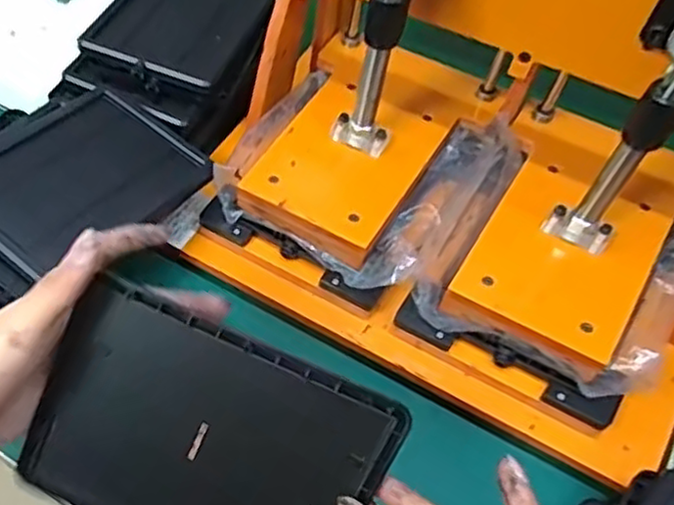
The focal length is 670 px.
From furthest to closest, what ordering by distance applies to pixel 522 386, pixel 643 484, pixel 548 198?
pixel 548 198, pixel 522 386, pixel 643 484

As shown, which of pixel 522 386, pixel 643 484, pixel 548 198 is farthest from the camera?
pixel 548 198

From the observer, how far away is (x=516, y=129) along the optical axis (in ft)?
1.817

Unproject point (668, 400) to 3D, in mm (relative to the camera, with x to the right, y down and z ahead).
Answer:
(211, 100, 476)

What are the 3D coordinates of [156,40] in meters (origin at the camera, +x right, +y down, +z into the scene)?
(-0.147, -0.167, 0.551)

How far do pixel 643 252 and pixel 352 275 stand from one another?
0.184 metres

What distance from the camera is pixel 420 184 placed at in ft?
1.720

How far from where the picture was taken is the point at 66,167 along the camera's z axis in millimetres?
456

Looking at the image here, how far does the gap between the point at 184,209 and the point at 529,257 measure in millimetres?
244

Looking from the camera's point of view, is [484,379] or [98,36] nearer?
[484,379]

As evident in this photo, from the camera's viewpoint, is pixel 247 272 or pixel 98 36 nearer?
pixel 247 272

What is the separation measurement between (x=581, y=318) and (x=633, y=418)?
80mm

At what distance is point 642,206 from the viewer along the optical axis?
513 mm

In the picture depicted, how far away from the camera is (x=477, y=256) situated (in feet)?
1.536

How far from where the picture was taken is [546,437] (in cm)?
44.5

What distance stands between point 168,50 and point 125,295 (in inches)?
12.04

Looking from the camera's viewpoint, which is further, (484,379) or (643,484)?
(484,379)

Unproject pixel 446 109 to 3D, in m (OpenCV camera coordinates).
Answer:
(0.078, -0.105, 0.561)

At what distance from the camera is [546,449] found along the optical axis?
0.445m

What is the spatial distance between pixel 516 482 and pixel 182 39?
43.0 centimetres

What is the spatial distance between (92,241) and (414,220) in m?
0.260

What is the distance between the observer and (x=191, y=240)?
0.501 m

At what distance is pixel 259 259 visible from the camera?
1.622 ft
